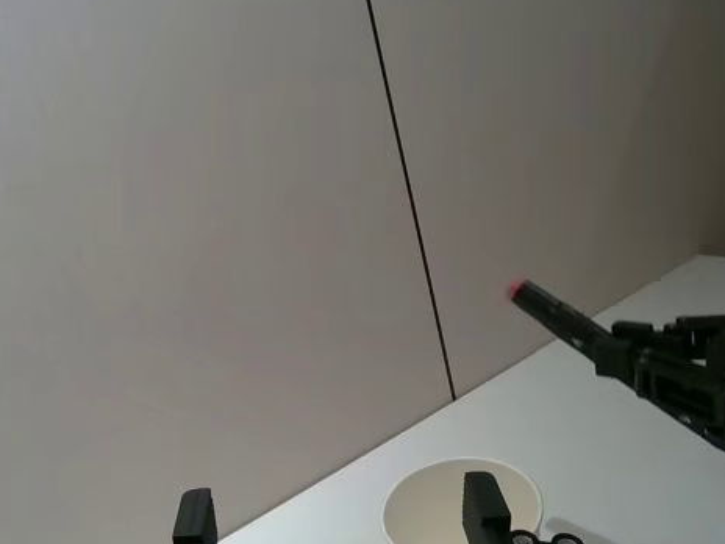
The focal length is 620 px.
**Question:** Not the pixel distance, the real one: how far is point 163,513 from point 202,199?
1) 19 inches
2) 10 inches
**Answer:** 2) 10 inches

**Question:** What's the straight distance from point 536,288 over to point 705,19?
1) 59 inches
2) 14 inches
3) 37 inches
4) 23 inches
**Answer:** 4) 23 inches

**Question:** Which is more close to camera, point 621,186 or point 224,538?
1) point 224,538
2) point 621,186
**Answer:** 1) point 224,538

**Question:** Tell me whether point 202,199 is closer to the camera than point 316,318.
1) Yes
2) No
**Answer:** 1) Yes

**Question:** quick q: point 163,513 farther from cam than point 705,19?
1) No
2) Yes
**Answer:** 1) No

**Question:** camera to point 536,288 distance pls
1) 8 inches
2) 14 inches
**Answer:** 2) 14 inches

